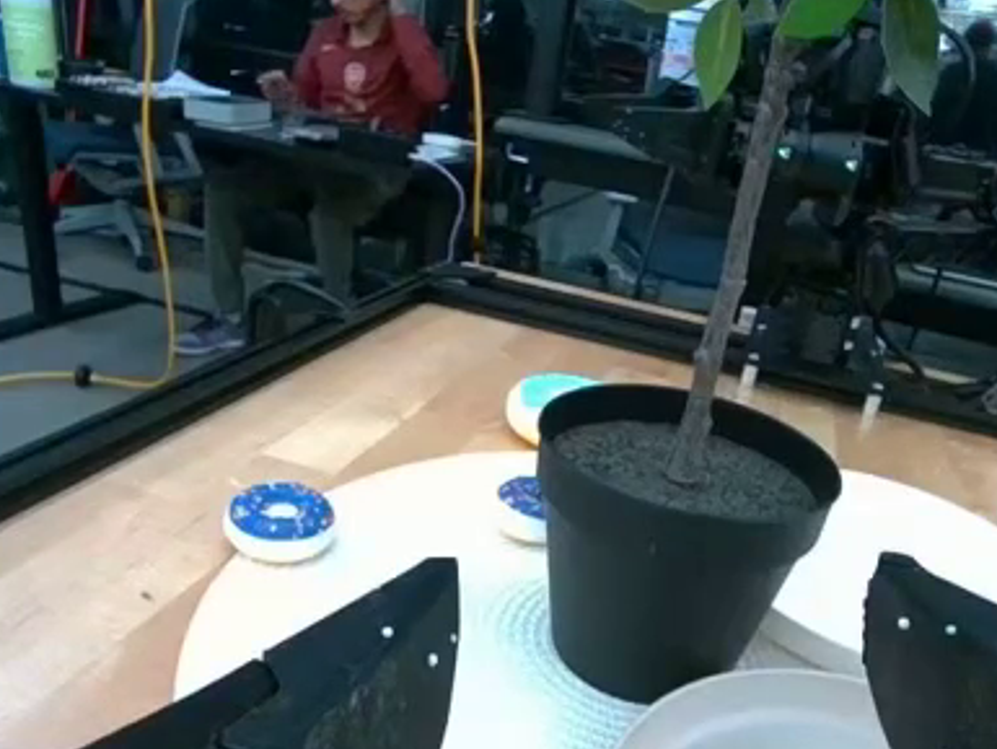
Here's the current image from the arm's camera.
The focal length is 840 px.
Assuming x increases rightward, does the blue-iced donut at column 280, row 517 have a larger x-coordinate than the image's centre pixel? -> No
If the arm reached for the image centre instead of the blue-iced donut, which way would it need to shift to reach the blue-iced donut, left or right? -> Left
